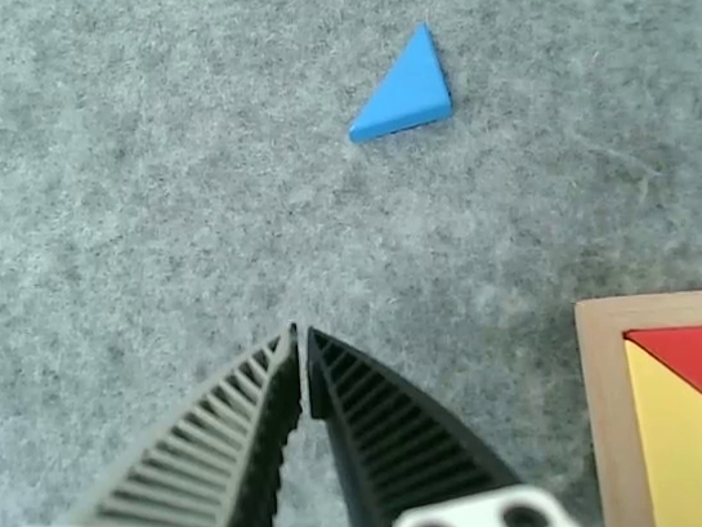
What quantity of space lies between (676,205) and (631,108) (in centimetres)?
3.1

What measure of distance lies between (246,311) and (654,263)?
0.389 feet

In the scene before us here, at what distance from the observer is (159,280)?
7.45 inches

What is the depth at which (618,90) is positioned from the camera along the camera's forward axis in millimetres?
171

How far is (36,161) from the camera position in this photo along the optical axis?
0.211 meters

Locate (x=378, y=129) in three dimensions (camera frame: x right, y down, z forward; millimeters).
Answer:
(9, -42, 183)

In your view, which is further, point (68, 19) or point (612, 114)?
point (68, 19)

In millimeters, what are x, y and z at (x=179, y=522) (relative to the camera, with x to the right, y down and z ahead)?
(-23, 35, 79)

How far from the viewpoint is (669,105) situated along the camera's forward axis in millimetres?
167

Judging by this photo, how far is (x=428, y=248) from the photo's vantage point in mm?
173

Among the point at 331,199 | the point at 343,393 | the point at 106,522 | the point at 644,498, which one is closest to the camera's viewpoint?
the point at 106,522

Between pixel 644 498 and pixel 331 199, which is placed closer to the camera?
pixel 644 498

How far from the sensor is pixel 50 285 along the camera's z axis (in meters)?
0.196

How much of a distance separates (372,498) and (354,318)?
9.1cm

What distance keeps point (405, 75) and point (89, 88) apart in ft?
0.383

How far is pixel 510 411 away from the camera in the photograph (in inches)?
6.20

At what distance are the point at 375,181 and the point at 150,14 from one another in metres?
0.112

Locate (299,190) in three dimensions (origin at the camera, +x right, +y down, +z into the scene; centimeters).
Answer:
(-1.7, -2.4, 18.6)

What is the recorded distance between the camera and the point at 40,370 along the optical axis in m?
0.190

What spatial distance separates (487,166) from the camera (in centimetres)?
17.5

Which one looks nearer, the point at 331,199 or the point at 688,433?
the point at 688,433

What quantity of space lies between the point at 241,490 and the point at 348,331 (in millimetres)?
91

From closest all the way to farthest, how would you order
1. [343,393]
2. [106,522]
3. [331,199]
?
[106,522]
[343,393]
[331,199]
